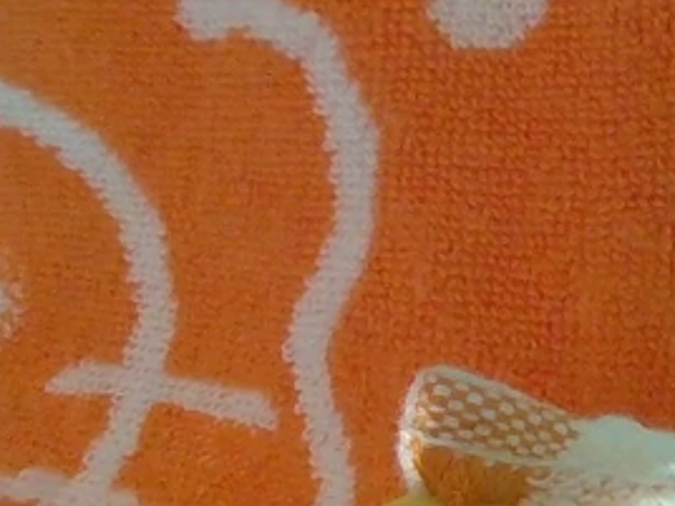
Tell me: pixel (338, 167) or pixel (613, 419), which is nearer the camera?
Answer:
Pixel (613, 419).
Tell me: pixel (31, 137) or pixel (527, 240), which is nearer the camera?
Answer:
Pixel (527, 240).
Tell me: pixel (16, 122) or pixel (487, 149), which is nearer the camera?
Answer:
Pixel (487, 149).
